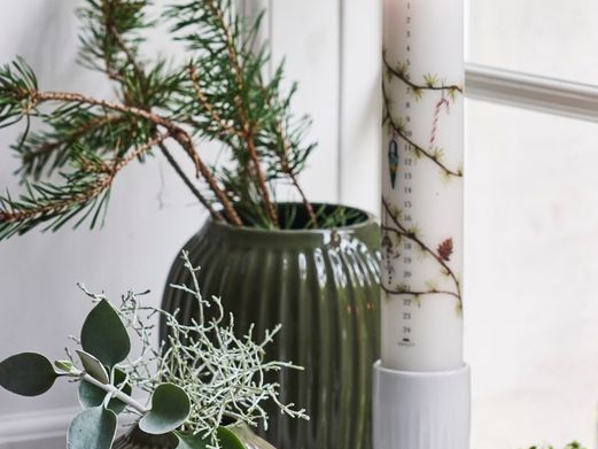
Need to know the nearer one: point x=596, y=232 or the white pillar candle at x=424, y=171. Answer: The white pillar candle at x=424, y=171 is nearer.
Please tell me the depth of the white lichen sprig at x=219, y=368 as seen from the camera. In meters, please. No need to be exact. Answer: It's about 1.53 m away.
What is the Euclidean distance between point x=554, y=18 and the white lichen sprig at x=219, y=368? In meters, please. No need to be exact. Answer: approx 0.40 m
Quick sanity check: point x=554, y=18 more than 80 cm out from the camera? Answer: yes
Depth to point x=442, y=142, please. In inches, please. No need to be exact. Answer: 61 in from the camera.
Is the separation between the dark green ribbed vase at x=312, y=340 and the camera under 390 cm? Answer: yes
